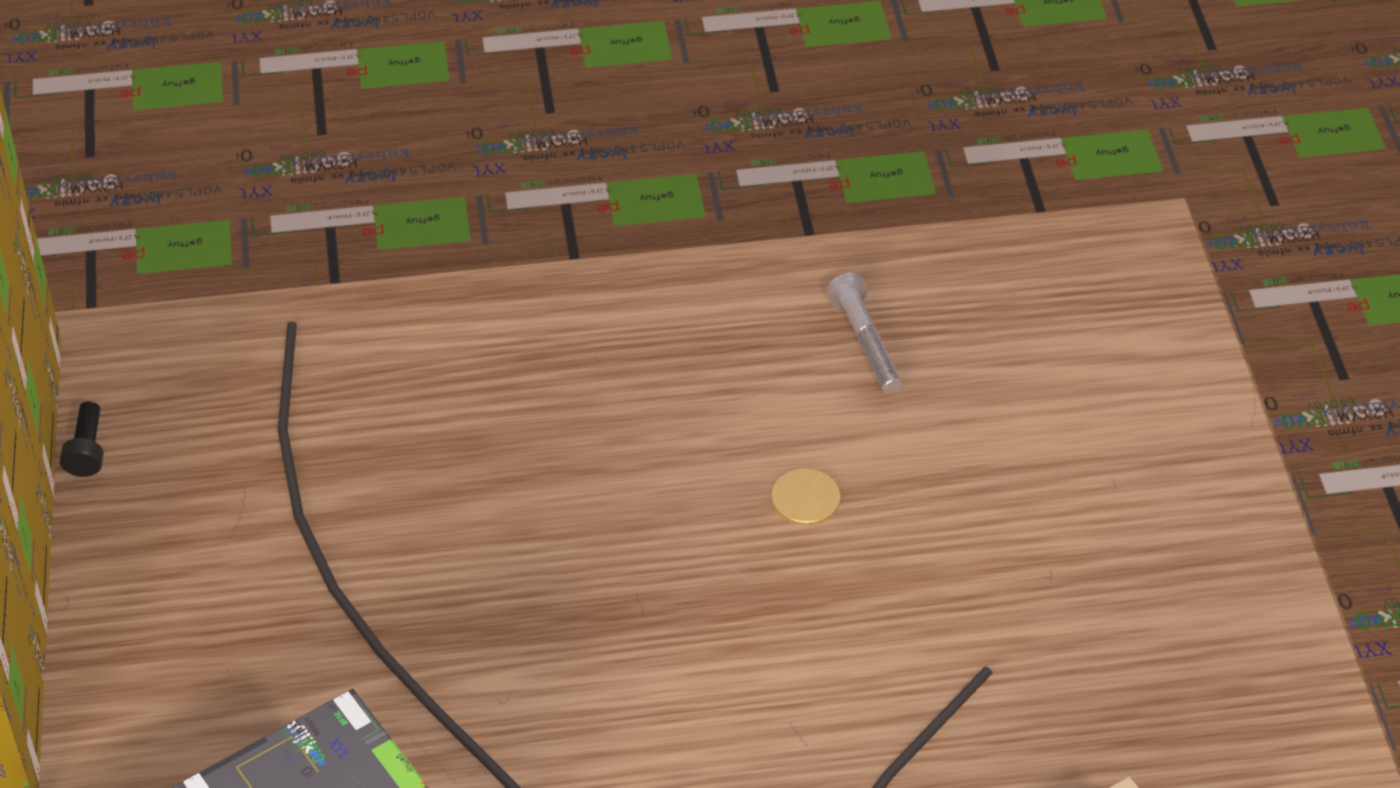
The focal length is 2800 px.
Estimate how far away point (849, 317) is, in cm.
106.6
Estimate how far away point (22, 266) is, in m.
0.99
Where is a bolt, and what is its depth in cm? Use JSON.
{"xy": [851, 301], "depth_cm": 106.8}
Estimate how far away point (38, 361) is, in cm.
100.5
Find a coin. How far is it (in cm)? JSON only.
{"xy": [805, 496], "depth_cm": 101.6}
